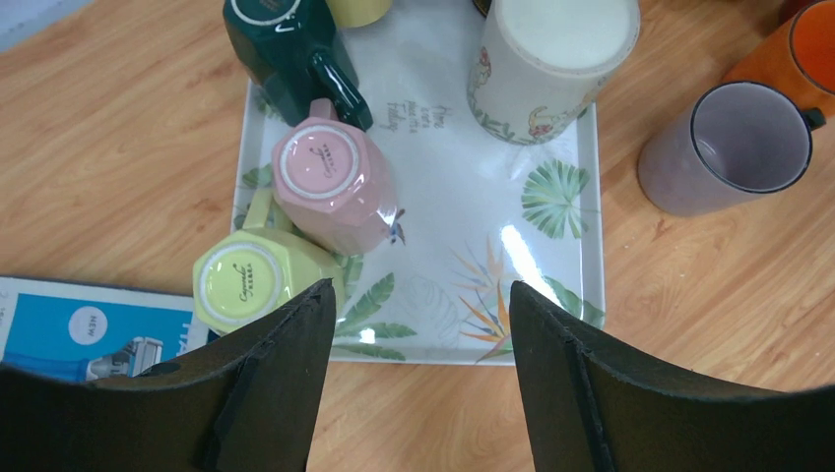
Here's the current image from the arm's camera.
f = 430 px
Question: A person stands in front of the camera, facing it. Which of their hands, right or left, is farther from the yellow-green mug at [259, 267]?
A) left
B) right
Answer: A) left

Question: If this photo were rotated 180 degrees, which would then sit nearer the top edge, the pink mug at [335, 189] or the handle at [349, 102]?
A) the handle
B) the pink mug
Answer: B) the pink mug

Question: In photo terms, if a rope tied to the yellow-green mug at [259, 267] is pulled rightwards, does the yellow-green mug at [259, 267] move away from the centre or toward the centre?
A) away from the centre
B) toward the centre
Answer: B) toward the centre

